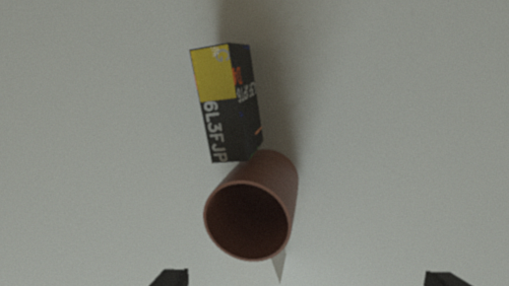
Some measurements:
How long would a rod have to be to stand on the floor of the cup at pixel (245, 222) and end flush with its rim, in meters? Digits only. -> 0.05
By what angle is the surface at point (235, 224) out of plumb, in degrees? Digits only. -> 1
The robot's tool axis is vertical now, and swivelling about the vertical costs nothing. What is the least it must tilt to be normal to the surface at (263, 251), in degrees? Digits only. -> 89
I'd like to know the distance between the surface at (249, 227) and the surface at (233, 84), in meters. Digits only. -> 0.09
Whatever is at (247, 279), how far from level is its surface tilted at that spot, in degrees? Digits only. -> 0
